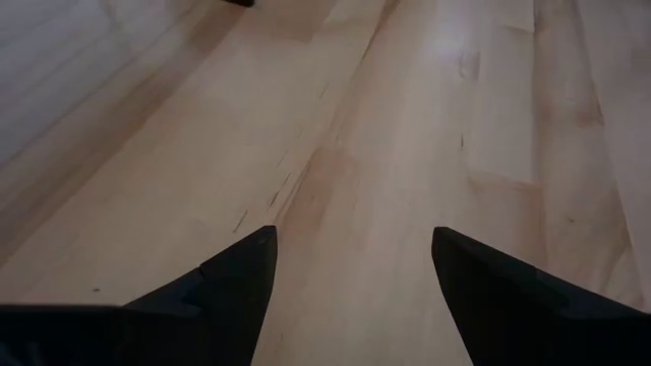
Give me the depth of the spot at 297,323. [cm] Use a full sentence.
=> The spot at 297,323 appears at a camera distance of 14.7 centimetres.
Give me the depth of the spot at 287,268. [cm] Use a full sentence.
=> The spot at 287,268 appears at a camera distance of 16.1 centimetres.
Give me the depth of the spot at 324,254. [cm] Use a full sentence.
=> The spot at 324,254 appears at a camera distance of 16.6 centimetres.
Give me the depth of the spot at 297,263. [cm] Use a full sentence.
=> The spot at 297,263 appears at a camera distance of 16.3 centimetres.
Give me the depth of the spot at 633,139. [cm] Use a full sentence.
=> The spot at 633,139 appears at a camera distance of 22.7 centimetres.
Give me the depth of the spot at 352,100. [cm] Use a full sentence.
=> The spot at 352,100 appears at a camera distance of 23.4 centimetres.
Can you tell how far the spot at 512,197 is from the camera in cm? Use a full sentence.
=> The camera is separated from the spot at 512,197 by 19.3 centimetres.
